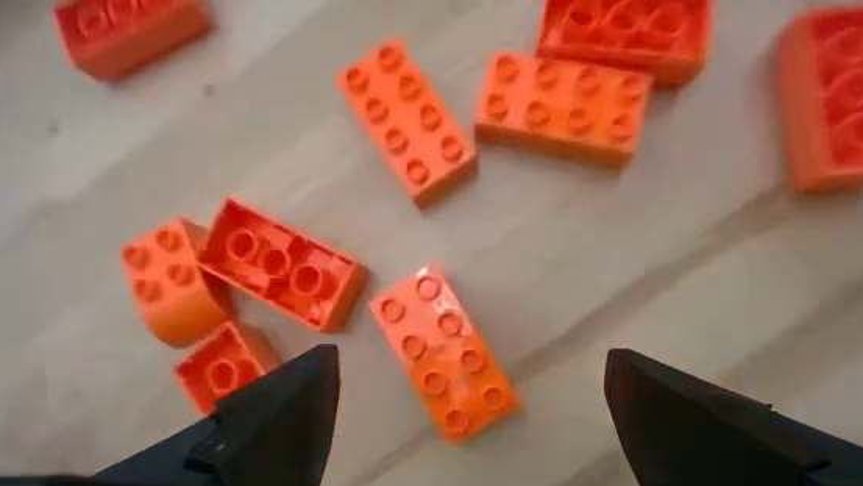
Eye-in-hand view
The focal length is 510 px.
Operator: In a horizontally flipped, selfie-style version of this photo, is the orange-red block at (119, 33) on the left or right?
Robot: right
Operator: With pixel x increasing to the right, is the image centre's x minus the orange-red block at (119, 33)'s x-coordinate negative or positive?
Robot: positive
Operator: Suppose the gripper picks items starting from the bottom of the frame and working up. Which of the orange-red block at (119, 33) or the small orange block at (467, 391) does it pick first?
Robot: the small orange block
